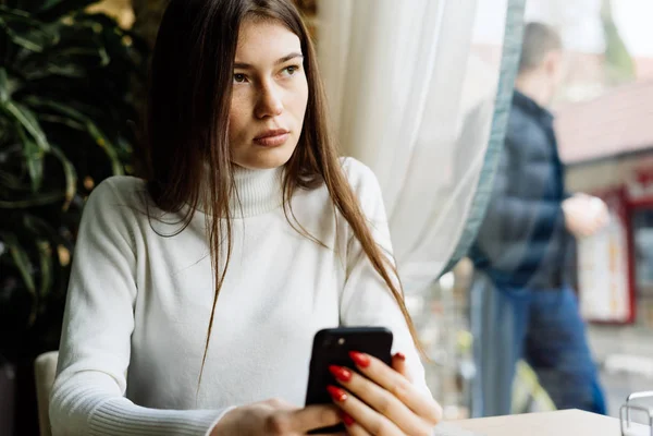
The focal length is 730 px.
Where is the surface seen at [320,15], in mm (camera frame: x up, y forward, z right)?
(490, 1774, -15)

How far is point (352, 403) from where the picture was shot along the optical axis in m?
0.70

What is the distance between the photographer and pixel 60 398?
925 mm

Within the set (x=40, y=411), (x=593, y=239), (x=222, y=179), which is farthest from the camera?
(x=593, y=239)

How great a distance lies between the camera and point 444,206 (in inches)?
58.1

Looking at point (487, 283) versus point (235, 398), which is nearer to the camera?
point (235, 398)

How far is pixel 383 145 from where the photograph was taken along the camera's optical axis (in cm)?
153

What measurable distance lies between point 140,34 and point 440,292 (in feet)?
4.07

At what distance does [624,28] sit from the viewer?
4.60 ft

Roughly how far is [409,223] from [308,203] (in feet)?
1.35

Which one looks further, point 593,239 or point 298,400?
point 593,239

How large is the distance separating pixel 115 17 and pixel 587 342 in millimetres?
1548

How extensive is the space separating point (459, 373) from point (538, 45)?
1008mm

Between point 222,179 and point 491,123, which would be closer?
point 222,179

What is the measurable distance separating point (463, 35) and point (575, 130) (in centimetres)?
36

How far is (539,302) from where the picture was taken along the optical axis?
1.76m

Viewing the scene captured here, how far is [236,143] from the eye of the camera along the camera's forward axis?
103 cm

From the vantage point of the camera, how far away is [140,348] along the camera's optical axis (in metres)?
1.08

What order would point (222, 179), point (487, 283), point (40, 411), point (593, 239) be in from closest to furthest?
1. point (222, 179)
2. point (40, 411)
3. point (593, 239)
4. point (487, 283)

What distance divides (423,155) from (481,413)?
0.91 m

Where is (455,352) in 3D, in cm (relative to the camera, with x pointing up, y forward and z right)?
(-39, 210, 37)

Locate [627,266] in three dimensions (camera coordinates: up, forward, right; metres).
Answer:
(-0.10, 1.47, 0.60)

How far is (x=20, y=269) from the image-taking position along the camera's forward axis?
6.15 ft
